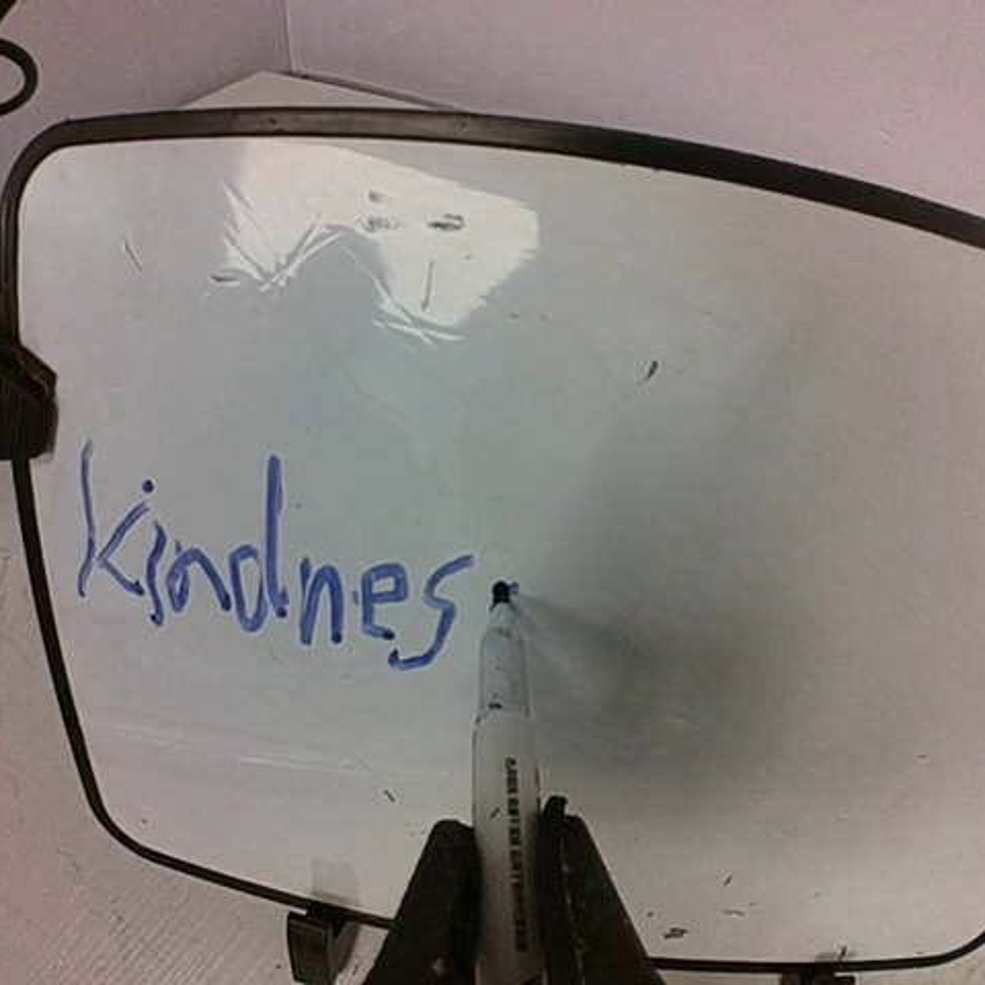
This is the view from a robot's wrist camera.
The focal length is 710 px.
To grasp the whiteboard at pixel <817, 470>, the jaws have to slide right.
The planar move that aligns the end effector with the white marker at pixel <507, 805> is 0.002 m to the left and 0.011 m up.
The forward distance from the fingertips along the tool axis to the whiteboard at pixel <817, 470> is 0.048 m.
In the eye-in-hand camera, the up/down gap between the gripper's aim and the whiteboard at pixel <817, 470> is 0.039 m up.
